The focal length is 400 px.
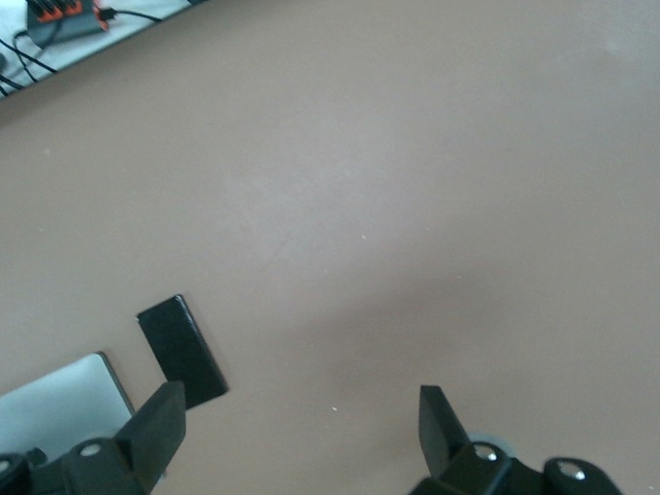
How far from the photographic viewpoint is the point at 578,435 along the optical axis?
1.828ft

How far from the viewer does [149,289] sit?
0.570 meters

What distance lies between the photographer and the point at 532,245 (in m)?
0.549

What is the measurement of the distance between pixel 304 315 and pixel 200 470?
0.914 feet

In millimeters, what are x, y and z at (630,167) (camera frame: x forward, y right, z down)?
(538, 406, -111)

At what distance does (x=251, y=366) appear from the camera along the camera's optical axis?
22.49 inches

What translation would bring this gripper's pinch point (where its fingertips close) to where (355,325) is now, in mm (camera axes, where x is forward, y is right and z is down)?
(399, 43, 48)

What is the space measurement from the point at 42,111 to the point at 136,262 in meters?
0.250

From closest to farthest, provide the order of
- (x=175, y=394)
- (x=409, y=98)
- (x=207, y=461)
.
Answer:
1. (x=175, y=394)
2. (x=409, y=98)
3. (x=207, y=461)

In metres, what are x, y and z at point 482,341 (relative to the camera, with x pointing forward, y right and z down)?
(0.558, 0.210, 0.130)

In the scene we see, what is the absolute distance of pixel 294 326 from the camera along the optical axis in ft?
1.860

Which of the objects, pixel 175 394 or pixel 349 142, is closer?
pixel 175 394

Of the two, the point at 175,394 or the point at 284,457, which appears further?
the point at 284,457

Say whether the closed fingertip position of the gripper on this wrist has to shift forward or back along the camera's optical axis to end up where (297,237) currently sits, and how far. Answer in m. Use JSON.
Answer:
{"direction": "forward", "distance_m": 0.396}

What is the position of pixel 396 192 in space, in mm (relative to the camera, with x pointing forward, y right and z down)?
(552, 88, -78)

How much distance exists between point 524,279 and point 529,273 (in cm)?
1.1

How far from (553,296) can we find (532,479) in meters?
0.517

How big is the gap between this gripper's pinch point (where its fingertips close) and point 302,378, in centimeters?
42.6

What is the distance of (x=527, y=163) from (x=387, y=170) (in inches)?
7.55

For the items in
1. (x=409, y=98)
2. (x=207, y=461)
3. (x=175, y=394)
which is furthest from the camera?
(x=207, y=461)

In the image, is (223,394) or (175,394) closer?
(175,394)

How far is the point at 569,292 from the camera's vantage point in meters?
0.549

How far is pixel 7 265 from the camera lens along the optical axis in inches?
22.54

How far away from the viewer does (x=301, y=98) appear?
0.548 m

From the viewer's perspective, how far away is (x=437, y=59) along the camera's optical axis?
0.539 meters

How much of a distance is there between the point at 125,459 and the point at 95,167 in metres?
0.559

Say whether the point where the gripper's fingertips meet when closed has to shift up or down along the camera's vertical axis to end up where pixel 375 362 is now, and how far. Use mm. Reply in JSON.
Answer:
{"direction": "down", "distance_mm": 101}
